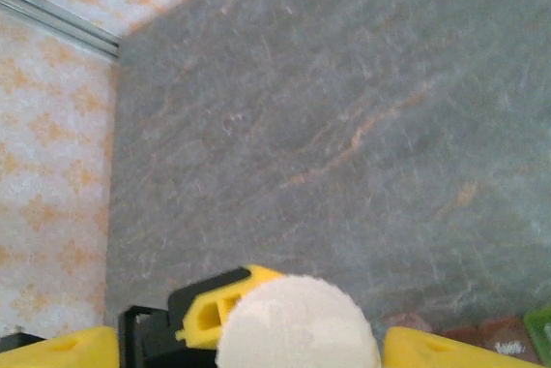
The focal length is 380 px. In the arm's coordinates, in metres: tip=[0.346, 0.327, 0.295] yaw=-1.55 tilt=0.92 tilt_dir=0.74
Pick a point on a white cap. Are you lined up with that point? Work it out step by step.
White cap: at (298, 356)
Spot straight below the gripper: (264, 342)
Gap right in the image ≈ 0.008 m
Gap up in the image ≈ -0.002 m
Image right, in the arm's axes = (cos(yaw), sin(yaw)) = (cos(-1.55), sin(-1.55)) = (0.021, -1.000)
Image up, in the arm's axes = (-sin(yaw), cos(yaw)) = (1.000, 0.021)
Move = gap right * image right + gap up * image up = 0.008 * (0.021, -1.000) + (-0.002) * (1.000, 0.021) = (-0.002, -0.008) m
Goal = tip + move = (0.346, 0.327) + (-0.002, -0.008) = (0.344, 0.319) m
Length of the move = sqrt((-0.002)^2 + (-0.008)^2) = 0.008 m
Lined up (within 0.02 m)? 0.008 < 0.02, so yes
